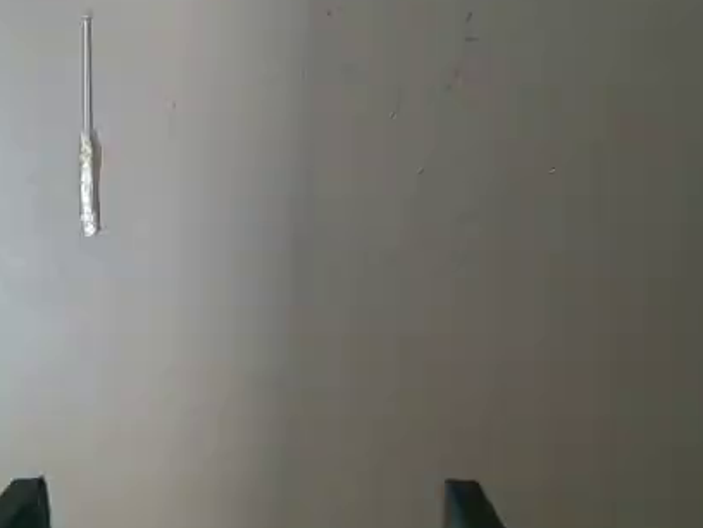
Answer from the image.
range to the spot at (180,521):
63.7 cm
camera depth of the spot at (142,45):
56.4 cm
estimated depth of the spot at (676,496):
64.1 cm
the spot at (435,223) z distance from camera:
59.6 cm
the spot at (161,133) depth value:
57.8 cm
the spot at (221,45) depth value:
56.6 cm
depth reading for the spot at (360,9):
56.4 cm
